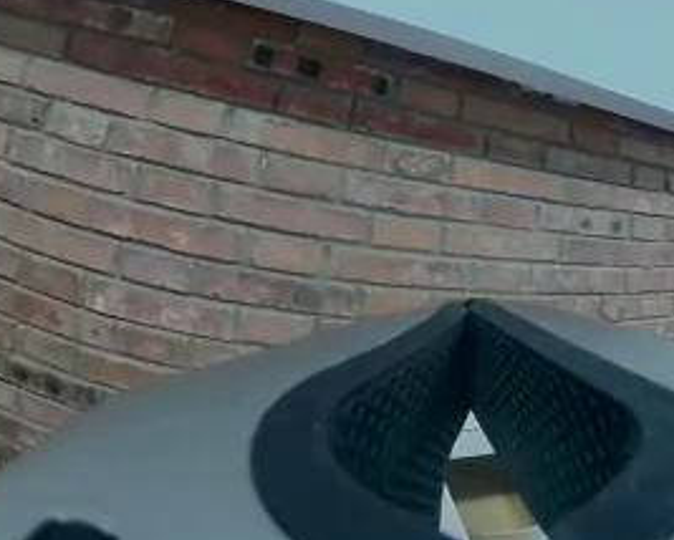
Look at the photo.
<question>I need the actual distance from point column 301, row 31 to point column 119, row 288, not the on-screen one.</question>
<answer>0.490 meters</answer>
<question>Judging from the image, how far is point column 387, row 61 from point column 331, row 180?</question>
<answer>0.219 meters</answer>
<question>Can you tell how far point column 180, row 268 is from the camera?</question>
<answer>0.608 meters</answer>
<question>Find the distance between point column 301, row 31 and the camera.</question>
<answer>0.541 meters</answer>
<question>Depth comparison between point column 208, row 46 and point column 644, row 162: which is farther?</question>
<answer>Point column 644, row 162</answer>
